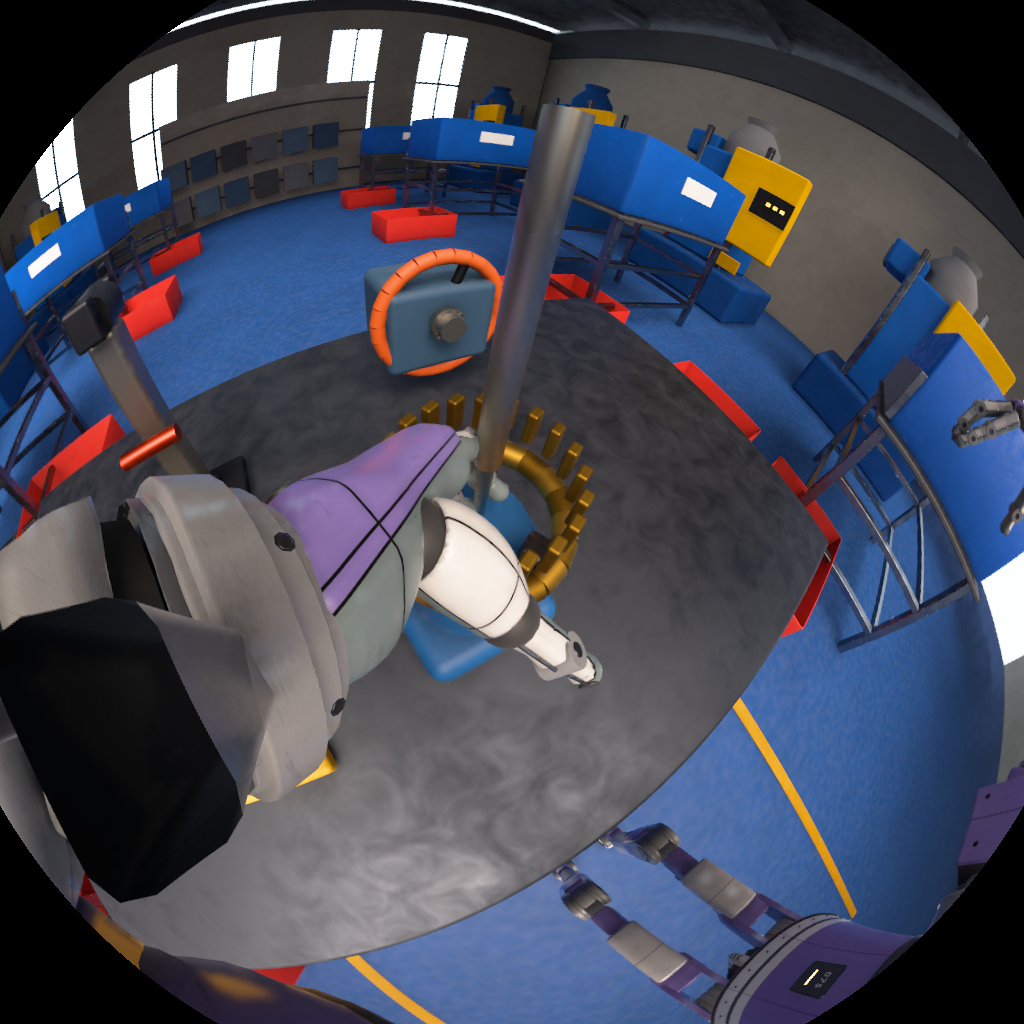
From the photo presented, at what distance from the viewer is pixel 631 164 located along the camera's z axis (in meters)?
1.220

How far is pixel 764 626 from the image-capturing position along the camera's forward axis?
0.453 meters

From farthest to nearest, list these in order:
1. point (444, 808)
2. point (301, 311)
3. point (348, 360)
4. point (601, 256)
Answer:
point (301, 311) → point (601, 256) → point (348, 360) → point (444, 808)

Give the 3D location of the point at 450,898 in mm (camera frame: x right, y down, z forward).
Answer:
(-66, 414, 213)

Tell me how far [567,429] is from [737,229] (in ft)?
14.256

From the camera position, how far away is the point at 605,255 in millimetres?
1736

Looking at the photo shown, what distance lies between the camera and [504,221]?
4006mm

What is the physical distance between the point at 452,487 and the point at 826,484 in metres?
1.897

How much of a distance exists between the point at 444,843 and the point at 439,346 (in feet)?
2.080

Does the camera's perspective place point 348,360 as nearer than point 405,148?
Yes

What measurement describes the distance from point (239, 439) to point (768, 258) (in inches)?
181.42

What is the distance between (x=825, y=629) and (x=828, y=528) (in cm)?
58.3

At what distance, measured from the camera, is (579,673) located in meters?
0.138

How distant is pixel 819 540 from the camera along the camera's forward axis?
1.922ft

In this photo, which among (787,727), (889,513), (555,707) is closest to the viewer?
(555,707)

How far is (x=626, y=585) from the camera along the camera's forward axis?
45.2cm

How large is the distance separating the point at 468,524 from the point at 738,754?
5.442 ft

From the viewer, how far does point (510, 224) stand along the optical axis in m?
3.937

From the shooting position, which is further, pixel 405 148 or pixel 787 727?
pixel 405 148

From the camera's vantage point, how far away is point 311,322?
1.935 meters

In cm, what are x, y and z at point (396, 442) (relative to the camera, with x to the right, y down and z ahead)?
(-3.6, -2.1, 10.4)

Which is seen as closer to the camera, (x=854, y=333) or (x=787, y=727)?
(x=787, y=727)

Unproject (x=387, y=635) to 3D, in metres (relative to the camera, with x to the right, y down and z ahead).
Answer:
(-0.026, 0.026, 0.069)
